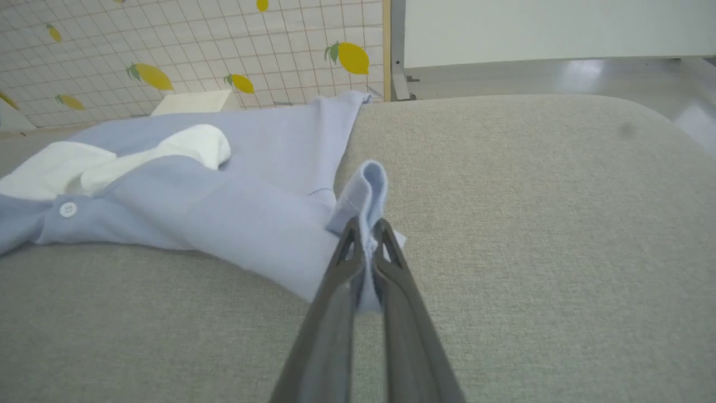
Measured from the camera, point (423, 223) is 0.212 m away.
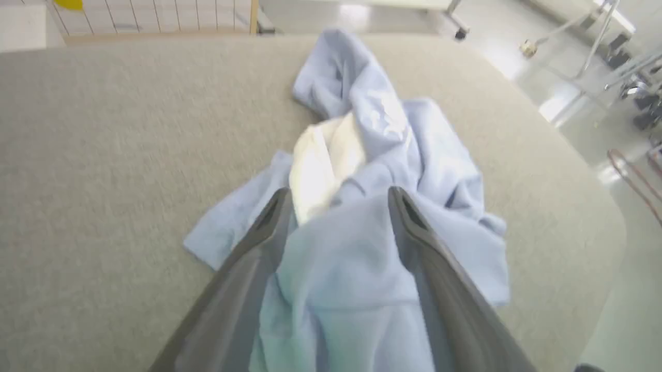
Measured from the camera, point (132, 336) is 0.123 m away.
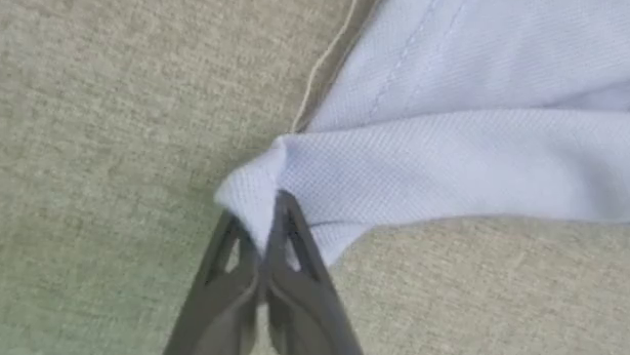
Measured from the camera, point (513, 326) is 0.154 m away.
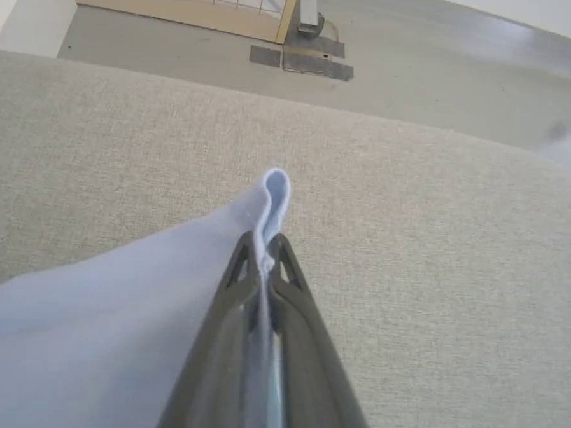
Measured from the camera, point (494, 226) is 0.275 m away.
